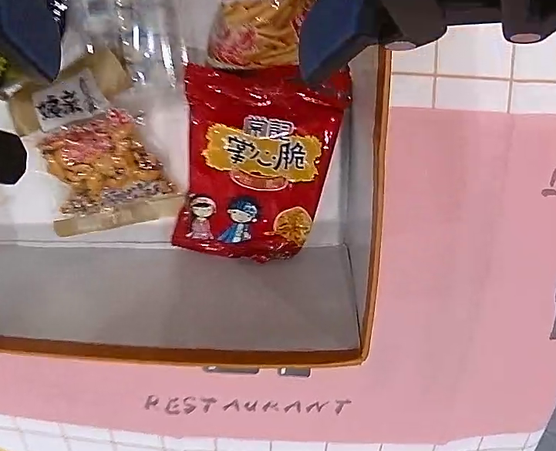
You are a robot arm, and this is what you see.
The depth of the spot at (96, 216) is 35.0 centimeters.
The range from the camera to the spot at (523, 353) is 42.1 centimeters.
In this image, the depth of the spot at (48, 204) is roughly 36.5 centimeters.
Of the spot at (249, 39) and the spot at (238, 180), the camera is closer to the spot at (249, 39).
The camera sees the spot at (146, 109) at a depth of 32.8 centimeters.
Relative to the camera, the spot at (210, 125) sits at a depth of 30.9 centimeters.
